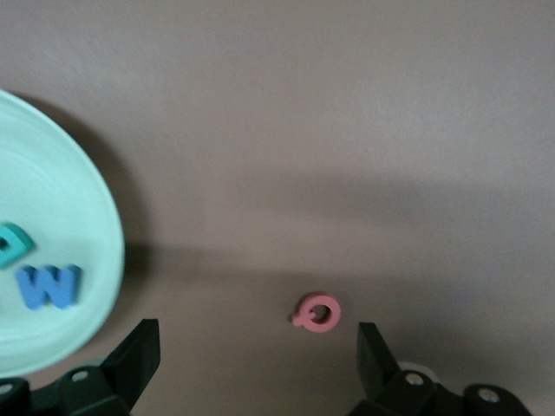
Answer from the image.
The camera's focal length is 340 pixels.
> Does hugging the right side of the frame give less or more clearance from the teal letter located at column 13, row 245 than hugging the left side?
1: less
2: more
2
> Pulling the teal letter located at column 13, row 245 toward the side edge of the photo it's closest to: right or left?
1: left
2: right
1
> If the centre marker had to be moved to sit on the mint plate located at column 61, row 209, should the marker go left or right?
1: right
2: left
2
